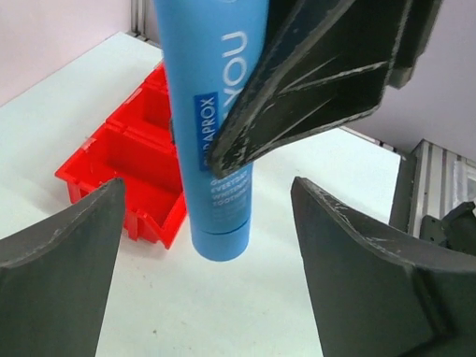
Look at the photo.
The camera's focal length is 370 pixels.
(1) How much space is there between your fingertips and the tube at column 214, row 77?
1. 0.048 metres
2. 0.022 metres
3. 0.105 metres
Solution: 1. 0.048 metres
